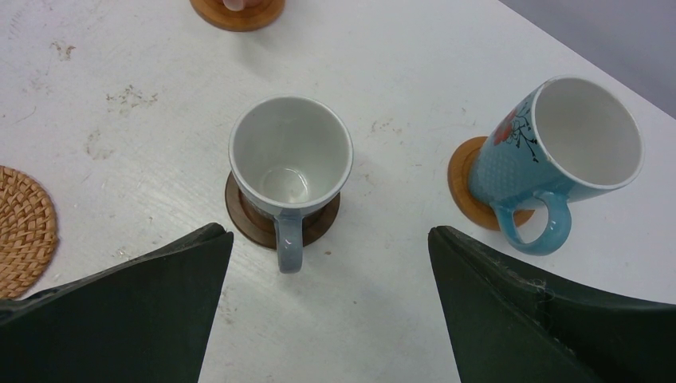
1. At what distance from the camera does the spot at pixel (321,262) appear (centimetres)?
26.8
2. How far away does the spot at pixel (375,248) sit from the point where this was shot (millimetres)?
280
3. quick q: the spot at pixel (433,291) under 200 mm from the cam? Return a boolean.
False
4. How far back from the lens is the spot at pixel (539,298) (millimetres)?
73
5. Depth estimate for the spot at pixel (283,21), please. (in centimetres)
33.4
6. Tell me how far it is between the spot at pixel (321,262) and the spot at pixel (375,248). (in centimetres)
4.5
